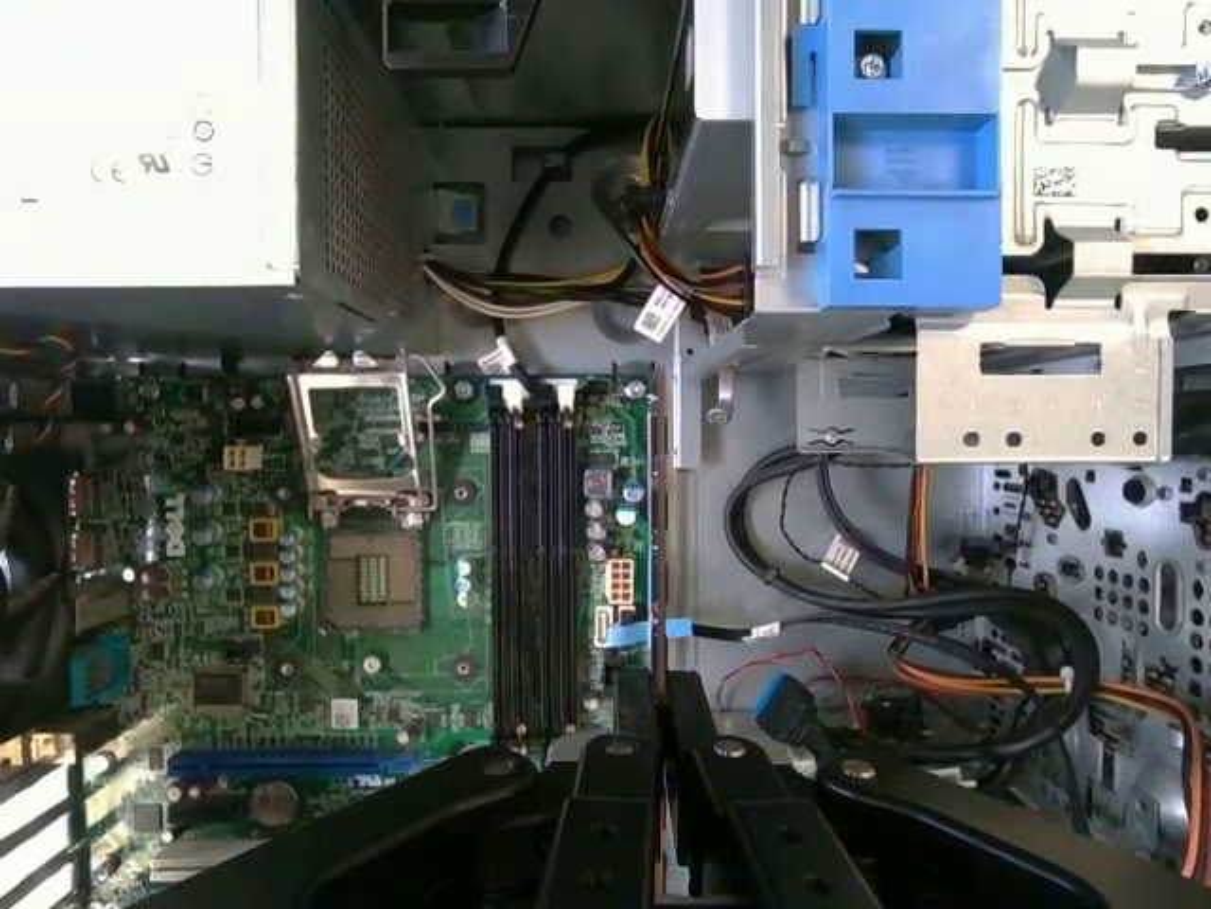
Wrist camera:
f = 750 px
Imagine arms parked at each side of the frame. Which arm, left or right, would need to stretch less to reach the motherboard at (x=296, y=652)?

Left

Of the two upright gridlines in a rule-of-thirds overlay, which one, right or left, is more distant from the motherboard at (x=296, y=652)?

Right

